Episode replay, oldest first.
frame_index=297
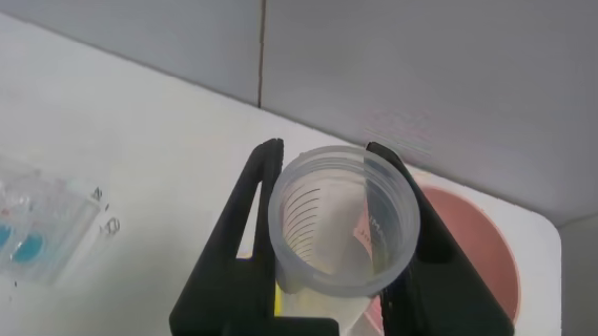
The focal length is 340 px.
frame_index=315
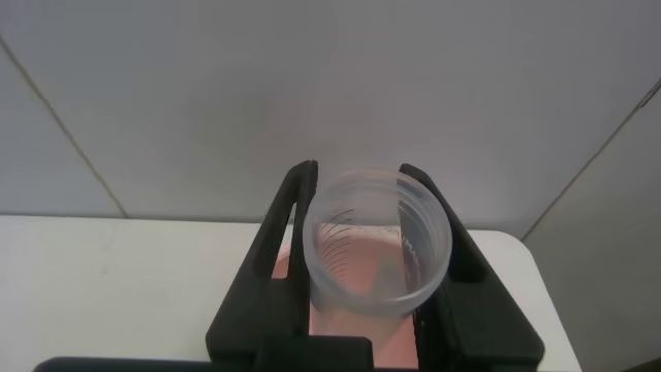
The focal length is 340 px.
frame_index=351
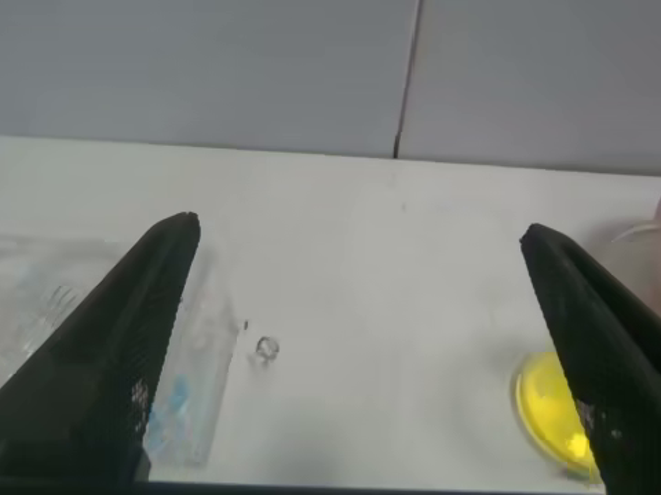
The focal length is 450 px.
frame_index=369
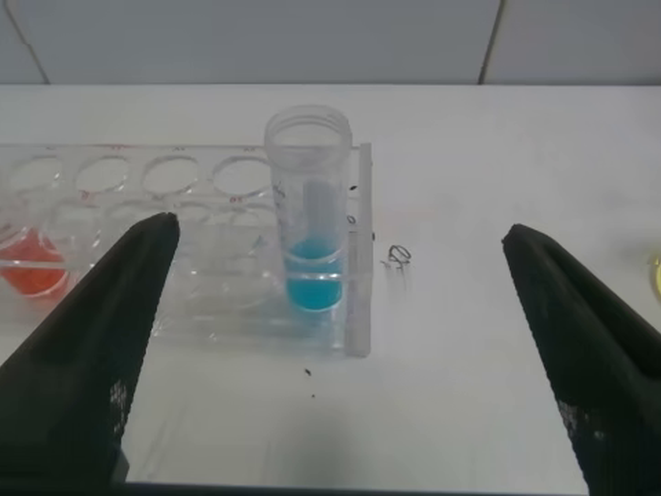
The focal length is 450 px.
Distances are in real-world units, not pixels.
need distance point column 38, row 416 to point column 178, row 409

6.5in.

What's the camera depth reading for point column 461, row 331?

9.6in.

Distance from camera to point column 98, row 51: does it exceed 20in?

No.

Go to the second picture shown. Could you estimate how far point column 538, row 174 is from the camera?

10.7in.

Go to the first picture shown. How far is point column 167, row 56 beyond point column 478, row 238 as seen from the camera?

2.7in.

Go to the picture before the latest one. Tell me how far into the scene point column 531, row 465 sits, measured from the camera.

8.8in.

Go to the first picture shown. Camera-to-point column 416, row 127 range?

13.9in.

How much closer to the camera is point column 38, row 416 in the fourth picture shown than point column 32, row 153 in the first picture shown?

11.8in.

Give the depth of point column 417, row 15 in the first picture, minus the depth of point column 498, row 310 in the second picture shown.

6.9in.

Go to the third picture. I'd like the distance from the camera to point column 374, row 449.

9.0in.

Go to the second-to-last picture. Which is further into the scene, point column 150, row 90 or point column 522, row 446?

Point column 150, row 90.

